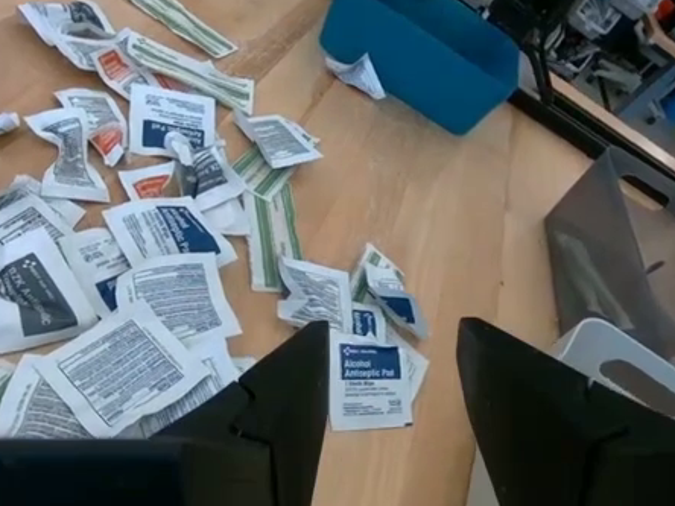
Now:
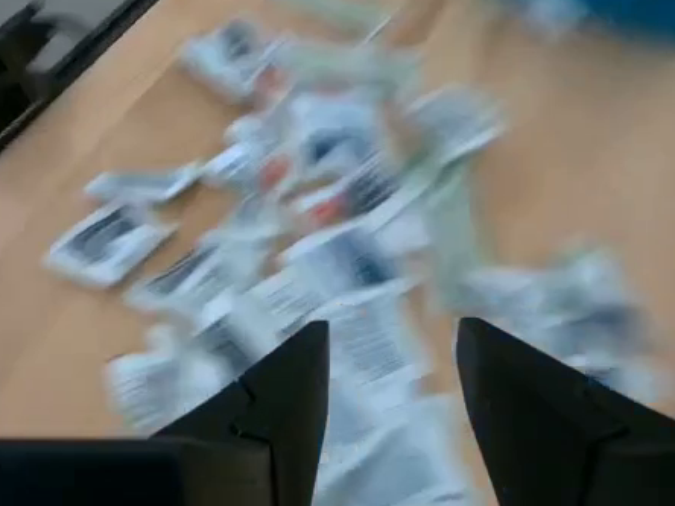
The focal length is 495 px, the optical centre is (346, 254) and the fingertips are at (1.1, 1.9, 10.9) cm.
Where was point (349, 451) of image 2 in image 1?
[154, 397]
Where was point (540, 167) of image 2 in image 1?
[345, 194]
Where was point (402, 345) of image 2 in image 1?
[219, 309]
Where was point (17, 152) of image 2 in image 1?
out of view
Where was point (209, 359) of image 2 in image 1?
[3, 298]
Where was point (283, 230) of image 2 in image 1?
[105, 193]
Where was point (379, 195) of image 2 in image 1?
[206, 183]
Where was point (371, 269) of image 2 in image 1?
[191, 242]
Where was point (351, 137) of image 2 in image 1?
[187, 130]
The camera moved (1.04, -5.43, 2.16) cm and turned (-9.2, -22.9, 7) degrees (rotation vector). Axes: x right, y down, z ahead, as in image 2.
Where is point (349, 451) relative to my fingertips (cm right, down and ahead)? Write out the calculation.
Same point in image 1: (154, 397)
Lens distortion: small
Without the rotation = (154, 397) rotated by (9.2, 22.9, -7) degrees = (375, 316)
Shift in y = 316 - 451 = -135 px
Pixels from centre = 316 - 254 = 62 px
Depth = (focal length * move down - pixels from centre * move ahead) / shift = (495 * (-5.43) - 62 * 2.16) / (-135) = (-2687.85 - 133.92) / (-135) = -2821.77 / (-135) = 20.9 cm
Right of the camera = (x - centre x) * depth / focal length = (349 - 346) * 20.9 / 495 = 0.1 cm
Down from the camera = (y - centre y) * depth / focal length = (451 - 254) * 20.9 / 495 = 8.3 cm
From the fingertips = (right, down, depth) - fingertips = (0.1, 8.3, 20.9) - (1.1, 1.9, 10.9) = (-1.0, 6.4, 10.0) cm
Is that point where the fingertips would close? no
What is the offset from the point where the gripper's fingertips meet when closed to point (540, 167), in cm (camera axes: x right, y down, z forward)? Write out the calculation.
Same point in image 1: (345, 194)
Lens distortion: small
Without the rotation = (345, 194) rotated by (9.2, 22.9, -7) degrees = (544, 89)
Shift in y = 89 - 167 = -78 px
Pixels from centre = 89 - 254 = -165 px
Depth = (focal length * move down - pixels from centre * move ahead) / shift = (495 * (-5.43) - (-165) * 2.16) / (-78) = (-2687.85 - (-356.4)) / (-78) = -2331.45 / (-78) = 29.9 cm
Right of the camera = (x - centre x) * depth / focal length = (540 - 346) * 29.9 / 495 = 11.7 cm
Down from the camera = (y - centre y) * depth / focal length = (167 - 254) * 29.9 / 495 = -5.3 cm
From the fingertips = (right, down, depth) - fingertips = (11.7, -5.3, 29.9) - (1.1, 1.9, 10.9) = (10.6, -7.2, 19.0) cm
Is that point where the fingertips would close? no
